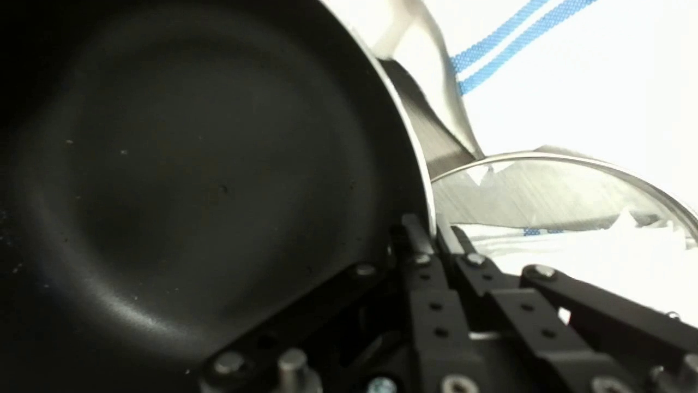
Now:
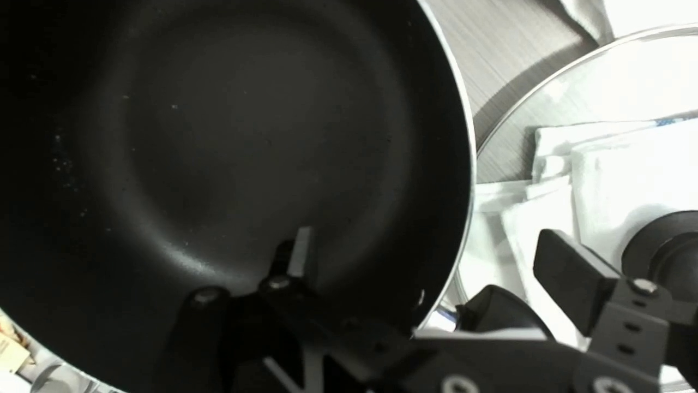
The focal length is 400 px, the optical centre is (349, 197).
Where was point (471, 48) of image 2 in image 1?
hidden
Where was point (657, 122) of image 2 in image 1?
[525, 230]
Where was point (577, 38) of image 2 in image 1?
[456, 148]
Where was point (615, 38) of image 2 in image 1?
[486, 155]
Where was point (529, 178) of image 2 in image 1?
hidden
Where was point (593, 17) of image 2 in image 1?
[468, 135]
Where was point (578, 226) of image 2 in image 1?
hidden
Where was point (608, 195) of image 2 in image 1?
hidden
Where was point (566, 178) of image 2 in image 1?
hidden
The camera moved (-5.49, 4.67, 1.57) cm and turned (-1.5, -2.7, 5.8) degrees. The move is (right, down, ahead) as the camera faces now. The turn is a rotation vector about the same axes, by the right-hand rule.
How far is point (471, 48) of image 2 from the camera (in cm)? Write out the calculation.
Same point in image 1: hidden, so can't triangulate
Depth: about 23.7 cm
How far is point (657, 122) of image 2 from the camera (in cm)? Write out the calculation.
Same point in image 1: (525, 230)
Lens distortion: small
Without the rotation = (525, 230) rotated by (1.5, 2.7, -5.8) degrees = (550, 201)
Shift in x = 550 - 657 = -107 px
Pixels from centre = 550 - 349 = 201 px
Depth = (focal length * move right - pixels from centre * move ahead) / shift = (400 * (-5.49) - 201 * 1.57) / (-107) = (-2196 - 315.57) / (-107) = -2511.57 / (-107) = 23.5 cm
